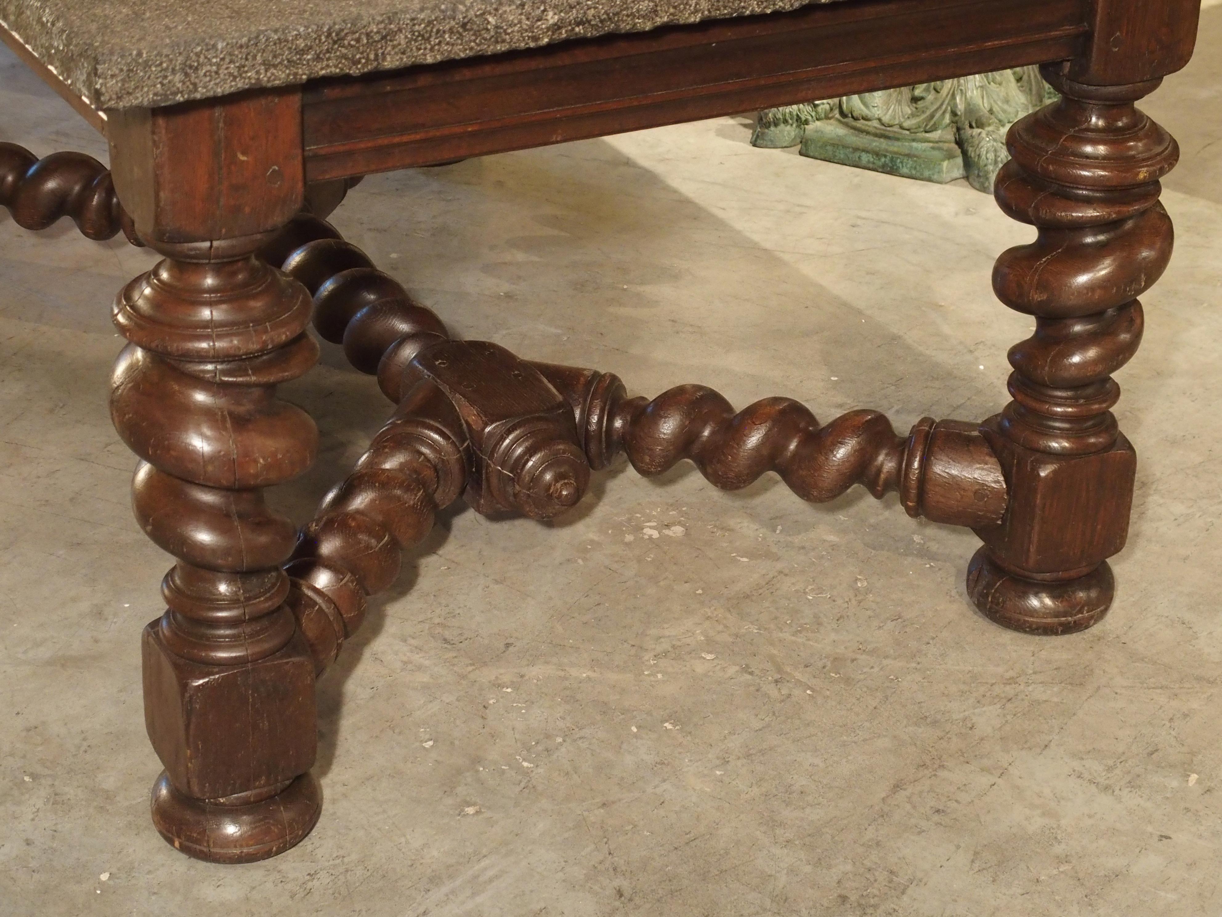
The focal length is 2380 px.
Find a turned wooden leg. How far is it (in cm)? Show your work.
Pixel: (219, 466)
Edges: (207, 105), (237, 857)
Apparent size = √((237 − 207)² + (857 − 105)²) = 753 px
True size ≈ 62.8 cm
Depth = focal length × true size / apparent size = 2380 × 62.8 / 753 = 198.5 cm
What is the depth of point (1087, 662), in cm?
242.2
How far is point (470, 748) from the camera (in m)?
2.282
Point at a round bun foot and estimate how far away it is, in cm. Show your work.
Pixel: (237, 821)
Edges: (154, 824), (318, 814)
Apparent size = √((318 − 154)² + (824 − 814)²) = 164 px
True size ≈ 14.8 cm
Depth = focal length × true size / apparent size = 2380 × 14.8 / 164 = 214.8 cm
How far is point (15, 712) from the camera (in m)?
2.319
